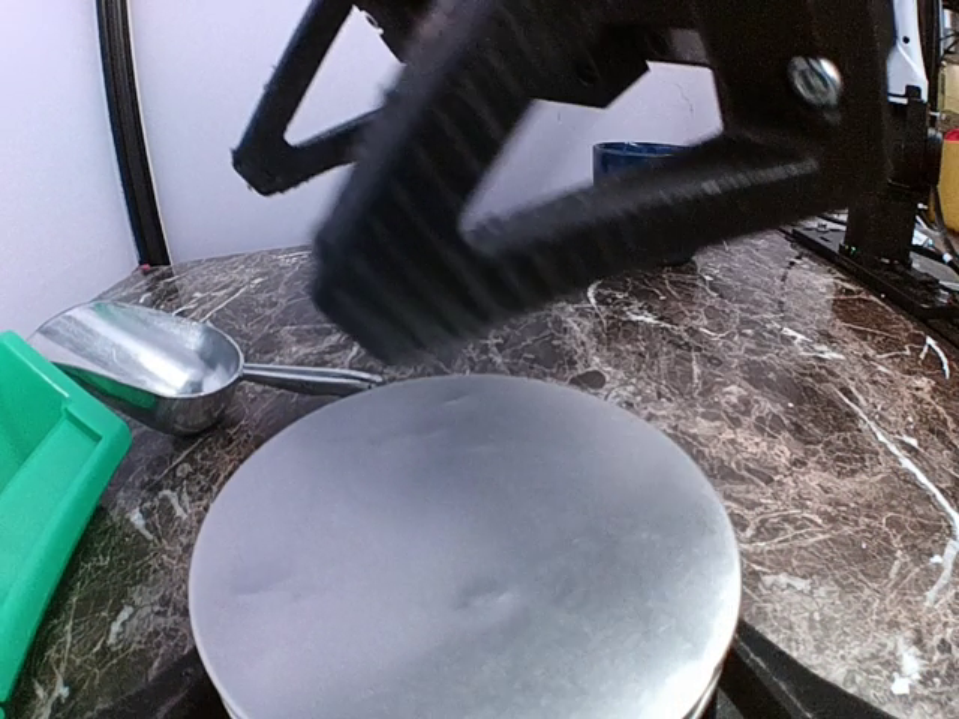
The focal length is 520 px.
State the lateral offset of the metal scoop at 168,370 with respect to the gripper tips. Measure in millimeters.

Close to 140 millimeters to the left.

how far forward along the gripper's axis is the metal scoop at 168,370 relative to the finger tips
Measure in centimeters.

12.5 centimeters more.

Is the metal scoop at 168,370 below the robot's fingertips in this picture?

No.

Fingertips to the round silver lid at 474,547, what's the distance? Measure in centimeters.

3.6 centimeters, roughly.

